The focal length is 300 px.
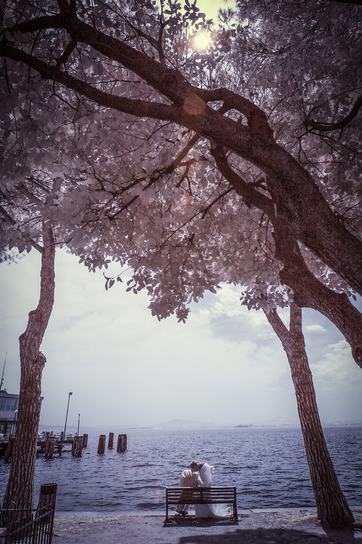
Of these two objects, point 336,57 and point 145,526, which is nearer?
point 336,57

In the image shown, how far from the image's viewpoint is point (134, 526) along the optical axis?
8.38 metres

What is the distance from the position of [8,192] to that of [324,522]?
11.3 m

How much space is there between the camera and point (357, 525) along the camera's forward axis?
23.5 ft

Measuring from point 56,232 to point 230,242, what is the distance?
403 centimetres

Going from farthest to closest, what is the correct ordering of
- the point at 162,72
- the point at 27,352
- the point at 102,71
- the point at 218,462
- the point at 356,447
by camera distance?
the point at 356,447, the point at 218,462, the point at 27,352, the point at 102,71, the point at 162,72

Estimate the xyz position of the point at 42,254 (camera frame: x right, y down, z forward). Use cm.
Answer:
(-451, -58, 974)

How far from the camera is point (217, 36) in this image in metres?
5.89

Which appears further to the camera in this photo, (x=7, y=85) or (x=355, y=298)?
(x=355, y=298)

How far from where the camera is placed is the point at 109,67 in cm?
570

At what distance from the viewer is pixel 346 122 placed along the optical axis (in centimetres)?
391

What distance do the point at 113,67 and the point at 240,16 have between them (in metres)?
2.84

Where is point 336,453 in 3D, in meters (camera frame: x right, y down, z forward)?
(28.68, 33.51, 55.38)

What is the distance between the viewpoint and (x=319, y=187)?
6.64 meters

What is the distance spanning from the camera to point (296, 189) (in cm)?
326

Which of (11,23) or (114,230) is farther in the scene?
(114,230)

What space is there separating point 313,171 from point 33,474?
394 inches

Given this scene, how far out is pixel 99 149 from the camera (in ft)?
18.2

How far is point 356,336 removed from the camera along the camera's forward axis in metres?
3.28

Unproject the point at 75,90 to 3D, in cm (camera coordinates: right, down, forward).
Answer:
(-132, -225, 372)

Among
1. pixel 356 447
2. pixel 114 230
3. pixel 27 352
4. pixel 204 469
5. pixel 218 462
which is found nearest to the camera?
pixel 114 230

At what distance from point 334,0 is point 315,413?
823cm

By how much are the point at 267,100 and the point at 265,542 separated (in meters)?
9.74
